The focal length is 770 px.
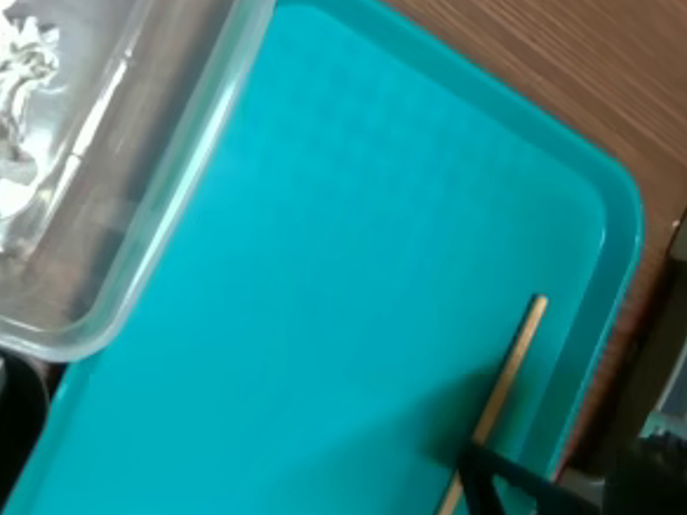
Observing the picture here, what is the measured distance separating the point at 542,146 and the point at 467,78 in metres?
0.073

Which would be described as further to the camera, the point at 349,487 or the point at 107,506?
the point at 349,487

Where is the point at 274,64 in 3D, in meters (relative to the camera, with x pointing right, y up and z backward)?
(-0.033, 0.091, -0.356)

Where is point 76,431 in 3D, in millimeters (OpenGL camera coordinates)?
(-120, -78, -337)

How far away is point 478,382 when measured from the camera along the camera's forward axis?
1.509 feet

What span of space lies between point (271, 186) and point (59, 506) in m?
0.176

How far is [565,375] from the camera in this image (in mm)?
487

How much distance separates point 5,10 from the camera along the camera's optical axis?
26.9 cm

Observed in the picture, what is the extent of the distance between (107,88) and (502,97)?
0.212 meters

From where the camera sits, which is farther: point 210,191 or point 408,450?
point 408,450

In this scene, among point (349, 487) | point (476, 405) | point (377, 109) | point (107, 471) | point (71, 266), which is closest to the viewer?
point (71, 266)

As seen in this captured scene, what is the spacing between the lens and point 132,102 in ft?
1.036

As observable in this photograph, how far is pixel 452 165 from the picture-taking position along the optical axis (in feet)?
1.388

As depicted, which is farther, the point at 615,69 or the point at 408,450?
the point at 615,69

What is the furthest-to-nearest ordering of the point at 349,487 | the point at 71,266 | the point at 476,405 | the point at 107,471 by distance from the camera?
the point at 476,405, the point at 349,487, the point at 107,471, the point at 71,266

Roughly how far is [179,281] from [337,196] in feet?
0.300

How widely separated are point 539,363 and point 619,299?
0.062 meters

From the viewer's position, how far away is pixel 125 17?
1.035 ft

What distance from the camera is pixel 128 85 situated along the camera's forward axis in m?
0.318

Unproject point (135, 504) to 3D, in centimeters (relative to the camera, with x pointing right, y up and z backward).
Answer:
(-9.8, -11.6, -35.8)

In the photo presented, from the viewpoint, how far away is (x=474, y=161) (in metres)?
0.429

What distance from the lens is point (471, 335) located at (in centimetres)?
45.2

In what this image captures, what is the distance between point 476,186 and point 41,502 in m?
0.273
